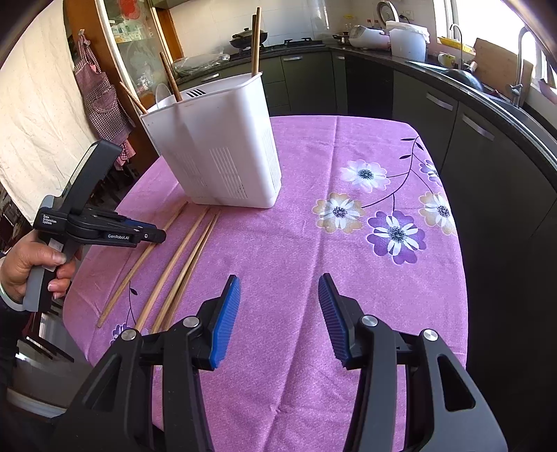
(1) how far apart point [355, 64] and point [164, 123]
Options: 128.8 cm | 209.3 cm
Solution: 128.8 cm
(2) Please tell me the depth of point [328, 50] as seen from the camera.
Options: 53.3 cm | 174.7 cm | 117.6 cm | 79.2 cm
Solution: 117.6 cm
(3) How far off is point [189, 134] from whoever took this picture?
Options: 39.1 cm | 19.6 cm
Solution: 19.6 cm
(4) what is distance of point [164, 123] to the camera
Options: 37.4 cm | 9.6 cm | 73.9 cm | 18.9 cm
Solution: 18.9 cm
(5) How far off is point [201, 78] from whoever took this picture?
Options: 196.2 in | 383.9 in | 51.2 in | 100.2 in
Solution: 51.2 in
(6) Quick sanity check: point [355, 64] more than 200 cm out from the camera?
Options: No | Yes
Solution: No
